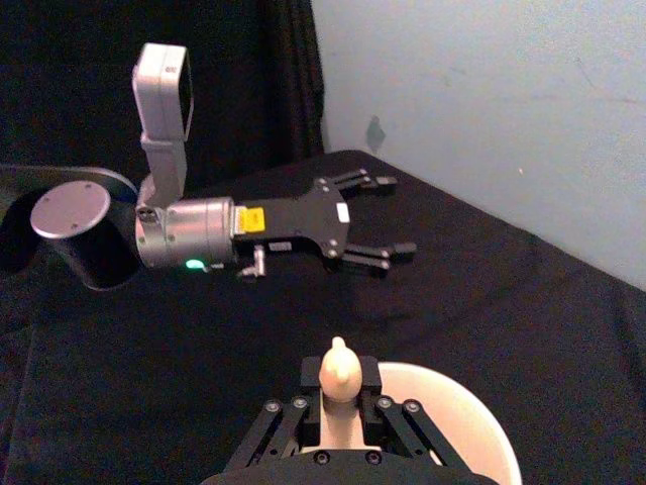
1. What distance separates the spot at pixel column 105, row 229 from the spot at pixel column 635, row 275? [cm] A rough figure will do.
roughly 50cm
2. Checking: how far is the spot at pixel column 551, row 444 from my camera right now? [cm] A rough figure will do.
roughly 28cm
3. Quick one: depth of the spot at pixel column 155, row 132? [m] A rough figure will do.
roughly 0.23m
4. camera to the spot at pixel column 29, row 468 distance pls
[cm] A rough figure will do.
roughly 29cm
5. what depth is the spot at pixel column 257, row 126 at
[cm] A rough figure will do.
roughly 92cm
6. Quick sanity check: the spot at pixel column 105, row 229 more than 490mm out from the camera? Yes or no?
no
